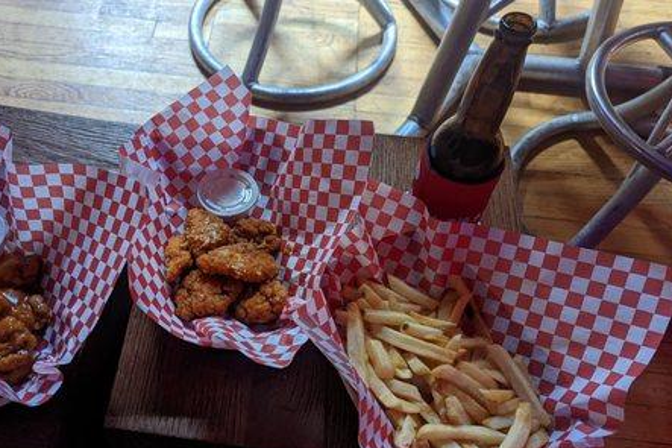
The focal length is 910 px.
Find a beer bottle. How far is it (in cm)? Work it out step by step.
Position in the image: (475, 129)
Opposite edges: (440, 217), (522, 12)
Apparent size = √((522 - 440)² + (217 - 12)²) = 221 px
Real size ≈ 19.5 cm
Distance from the camera = focal length × real size / apparent size = 910 × 19.5 / 221 = 80.3 cm
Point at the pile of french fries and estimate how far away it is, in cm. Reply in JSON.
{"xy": [448, 388], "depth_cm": 73.9}
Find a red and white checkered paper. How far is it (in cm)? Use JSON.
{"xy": [38, 225], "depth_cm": 82.6}
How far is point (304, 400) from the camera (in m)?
0.759
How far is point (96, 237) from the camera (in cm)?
80.5
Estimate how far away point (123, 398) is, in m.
0.764
